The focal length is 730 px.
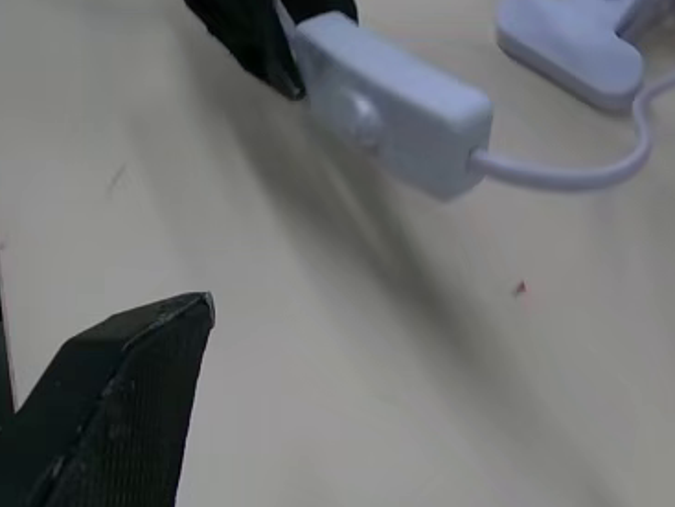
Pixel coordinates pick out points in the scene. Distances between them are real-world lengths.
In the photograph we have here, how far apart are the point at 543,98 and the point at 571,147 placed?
1.16 inches

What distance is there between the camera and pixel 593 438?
22.0 centimetres

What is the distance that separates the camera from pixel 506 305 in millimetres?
246

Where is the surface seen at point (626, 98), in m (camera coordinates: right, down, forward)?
(0.121, -0.065, 0.296)

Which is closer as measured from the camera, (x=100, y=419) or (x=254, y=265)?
(x=100, y=419)

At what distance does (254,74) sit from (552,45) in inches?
6.51

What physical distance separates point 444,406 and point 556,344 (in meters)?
0.045

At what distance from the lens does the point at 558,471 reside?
0.701 ft

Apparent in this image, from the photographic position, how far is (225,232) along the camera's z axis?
26.1cm

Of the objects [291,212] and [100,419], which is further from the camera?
[291,212]

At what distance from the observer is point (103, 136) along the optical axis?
28.6 centimetres

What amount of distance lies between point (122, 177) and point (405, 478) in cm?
15.1

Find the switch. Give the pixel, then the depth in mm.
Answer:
(390, 123), 172 mm

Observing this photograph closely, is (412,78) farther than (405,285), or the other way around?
(405,285)

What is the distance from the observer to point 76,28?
0.319 metres

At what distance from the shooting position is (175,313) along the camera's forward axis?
3.64 inches

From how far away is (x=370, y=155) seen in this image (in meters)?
0.183

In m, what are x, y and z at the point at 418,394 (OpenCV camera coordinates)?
(0.026, 0.044, 0.228)
